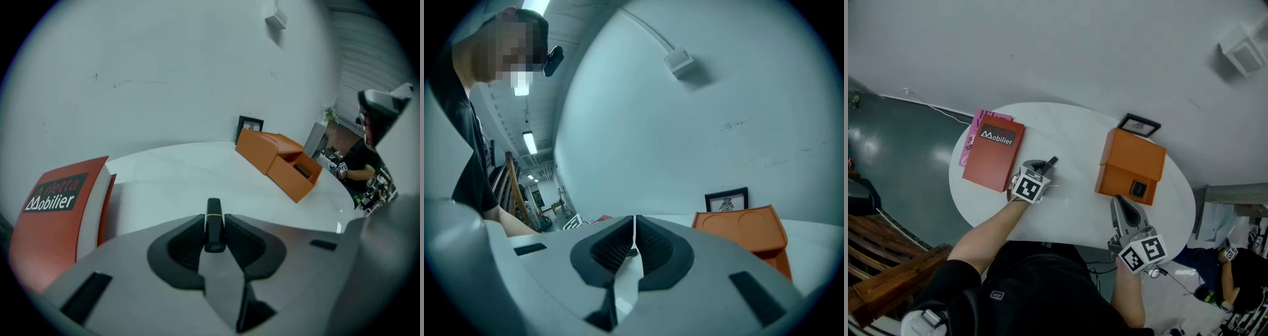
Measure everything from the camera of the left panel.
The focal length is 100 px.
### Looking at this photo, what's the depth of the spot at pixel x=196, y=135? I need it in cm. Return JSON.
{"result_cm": 32.4}

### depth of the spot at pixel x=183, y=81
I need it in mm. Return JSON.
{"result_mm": 212}

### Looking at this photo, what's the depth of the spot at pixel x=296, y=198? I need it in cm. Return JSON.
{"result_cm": 17.7}

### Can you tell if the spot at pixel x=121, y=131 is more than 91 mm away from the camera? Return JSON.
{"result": true}

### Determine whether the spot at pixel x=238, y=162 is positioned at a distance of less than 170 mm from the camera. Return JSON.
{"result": false}

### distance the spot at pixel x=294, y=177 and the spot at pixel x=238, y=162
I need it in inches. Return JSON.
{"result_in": 5.7}

